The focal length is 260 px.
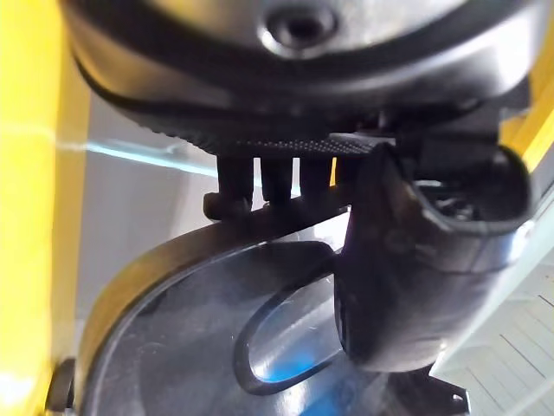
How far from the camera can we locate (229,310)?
0.106m

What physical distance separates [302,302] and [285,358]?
0.034m

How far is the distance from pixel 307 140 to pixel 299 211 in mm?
35

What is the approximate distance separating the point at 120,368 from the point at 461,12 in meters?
0.133

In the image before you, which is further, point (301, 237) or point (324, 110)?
point (301, 237)

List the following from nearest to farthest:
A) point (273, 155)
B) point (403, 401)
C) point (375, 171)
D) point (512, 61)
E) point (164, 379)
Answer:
point (512, 61) < point (375, 171) < point (273, 155) < point (164, 379) < point (403, 401)

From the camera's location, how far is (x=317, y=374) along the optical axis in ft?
0.444

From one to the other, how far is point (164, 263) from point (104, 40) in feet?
0.196

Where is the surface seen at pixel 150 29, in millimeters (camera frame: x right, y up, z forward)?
(-22, 31, 41)

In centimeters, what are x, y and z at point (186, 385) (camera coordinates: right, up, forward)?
(-4.4, -7.0, 11.1)

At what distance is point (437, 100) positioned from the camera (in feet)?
0.154

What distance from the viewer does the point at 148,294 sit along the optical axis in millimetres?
80

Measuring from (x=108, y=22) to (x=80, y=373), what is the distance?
0.104 meters

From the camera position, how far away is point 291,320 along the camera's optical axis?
119 millimetres

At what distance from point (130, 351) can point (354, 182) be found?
0.104 meters

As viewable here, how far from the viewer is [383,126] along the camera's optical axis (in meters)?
0.056

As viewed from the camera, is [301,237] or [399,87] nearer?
[399,87]

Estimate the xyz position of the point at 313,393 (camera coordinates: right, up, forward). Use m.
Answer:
(0.013, -0.092, 0.139)

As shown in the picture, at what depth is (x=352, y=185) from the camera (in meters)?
0.106

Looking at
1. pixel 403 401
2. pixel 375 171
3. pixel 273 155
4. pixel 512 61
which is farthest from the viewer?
pixel 403 401

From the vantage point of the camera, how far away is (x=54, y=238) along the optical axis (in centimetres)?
45.9

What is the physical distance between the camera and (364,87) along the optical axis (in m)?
0.046

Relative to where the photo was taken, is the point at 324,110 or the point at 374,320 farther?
the point at 374,320
